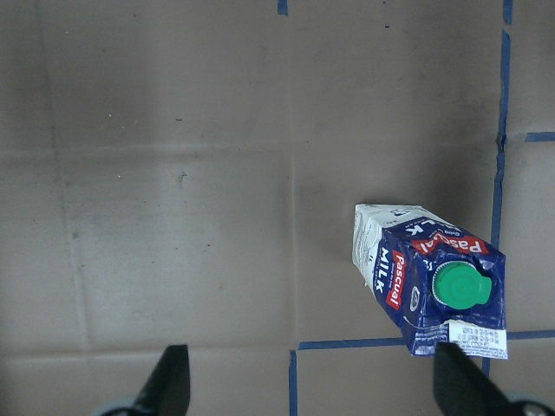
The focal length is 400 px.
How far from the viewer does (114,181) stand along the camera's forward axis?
444 millimetres

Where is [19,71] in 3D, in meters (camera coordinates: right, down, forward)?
(-0.272, -0.145, 0.420)

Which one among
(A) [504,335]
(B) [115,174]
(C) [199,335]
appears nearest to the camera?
(A) [504,335]

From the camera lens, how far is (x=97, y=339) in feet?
1.57

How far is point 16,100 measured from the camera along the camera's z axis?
0.42 m

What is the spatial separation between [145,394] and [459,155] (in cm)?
42.6

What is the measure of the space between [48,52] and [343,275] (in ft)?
1.31

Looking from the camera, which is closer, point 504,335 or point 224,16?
point 504,335

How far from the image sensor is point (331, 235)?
18.16 inches

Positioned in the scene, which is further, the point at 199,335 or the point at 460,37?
the point at 199,335

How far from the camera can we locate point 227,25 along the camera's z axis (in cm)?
41.7

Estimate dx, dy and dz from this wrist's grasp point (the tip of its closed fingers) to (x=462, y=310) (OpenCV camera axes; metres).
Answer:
(0.115, 0.013, 0.118)

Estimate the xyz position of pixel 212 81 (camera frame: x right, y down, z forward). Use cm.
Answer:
(-7.1, -13.5, 42.7)

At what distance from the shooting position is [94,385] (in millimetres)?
489

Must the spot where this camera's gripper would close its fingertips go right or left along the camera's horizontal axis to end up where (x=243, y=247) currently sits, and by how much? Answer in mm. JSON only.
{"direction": "left", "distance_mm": 53}

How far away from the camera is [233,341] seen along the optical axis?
0.48 metres

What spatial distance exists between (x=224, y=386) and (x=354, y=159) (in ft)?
1.04

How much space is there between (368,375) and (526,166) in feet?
1.01

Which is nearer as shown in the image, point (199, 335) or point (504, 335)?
point (504, 335)

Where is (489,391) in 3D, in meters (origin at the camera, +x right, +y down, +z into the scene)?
(0.058, 0.050, 0.111)

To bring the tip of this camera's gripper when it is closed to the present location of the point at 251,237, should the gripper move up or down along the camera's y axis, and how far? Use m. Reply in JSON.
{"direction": "up", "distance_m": 0.025}

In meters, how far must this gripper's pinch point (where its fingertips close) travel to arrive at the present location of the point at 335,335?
0.34

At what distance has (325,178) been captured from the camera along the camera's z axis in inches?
17.67

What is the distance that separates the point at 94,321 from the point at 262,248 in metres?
0.22

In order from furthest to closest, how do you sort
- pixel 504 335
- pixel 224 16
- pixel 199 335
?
pixel 199 335 → pixel 224 16 → pixel 504 335

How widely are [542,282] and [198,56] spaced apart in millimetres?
472

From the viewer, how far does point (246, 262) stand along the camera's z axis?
0.47m
